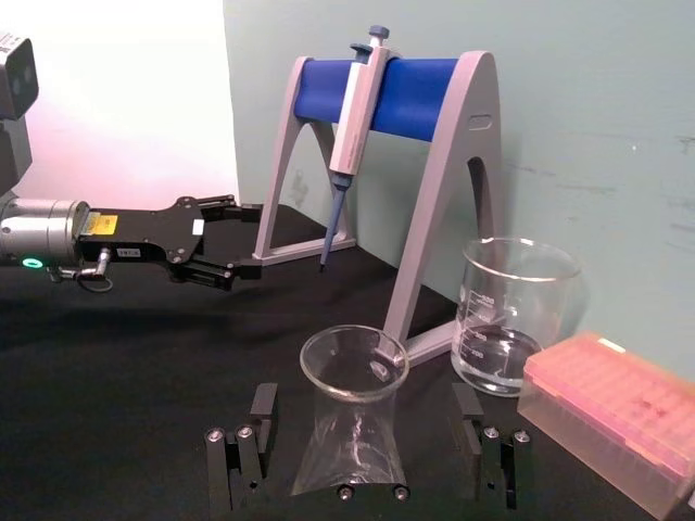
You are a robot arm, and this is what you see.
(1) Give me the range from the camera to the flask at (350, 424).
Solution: 16.3 centimetres.
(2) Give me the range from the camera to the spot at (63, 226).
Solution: 33.5 centimetres.
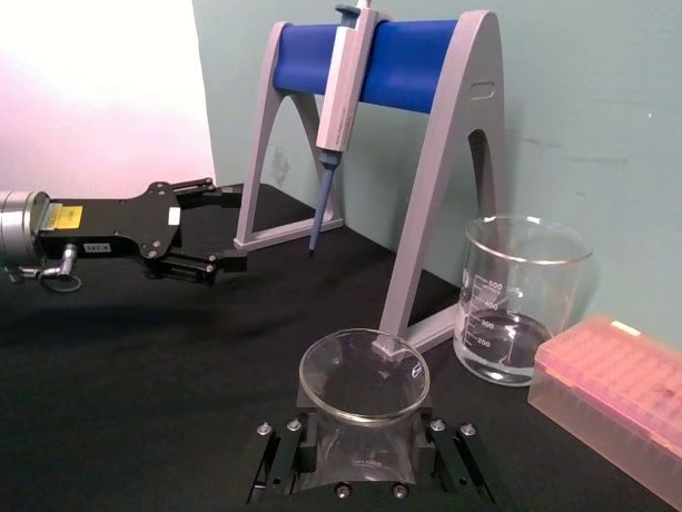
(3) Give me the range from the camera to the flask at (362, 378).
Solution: 16.8 centimetres.
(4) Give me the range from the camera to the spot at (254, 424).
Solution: 31.7 centimetres.
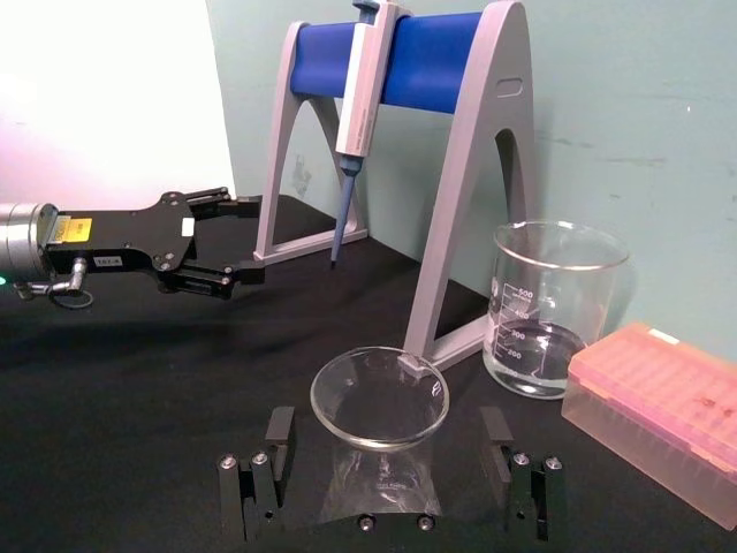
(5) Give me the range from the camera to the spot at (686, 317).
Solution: 33.4 centimetres.
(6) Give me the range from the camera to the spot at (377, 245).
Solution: 62.5 centimetres.
